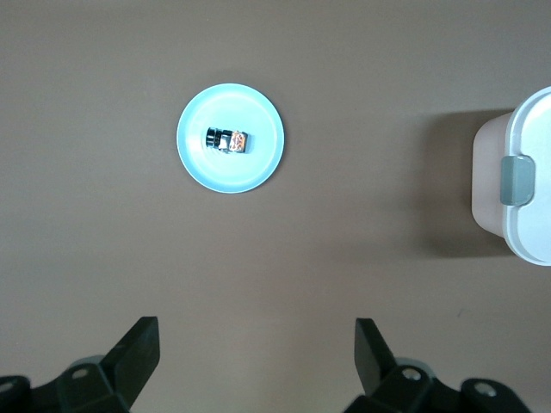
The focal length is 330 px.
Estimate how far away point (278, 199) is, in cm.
59.9
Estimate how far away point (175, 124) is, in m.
0.588
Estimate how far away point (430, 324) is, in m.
0.620
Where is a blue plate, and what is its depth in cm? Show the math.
Pixel: (230, 107)
Edge pixels: (230, 83), (230, 193)
Span in pixels = 193 - 83 = 110 px
True span ≈ 18.5 cm
Distance from the camera = focal length * true span / span in pixels = 330 * 18.5 / 110 = 55.5 cm
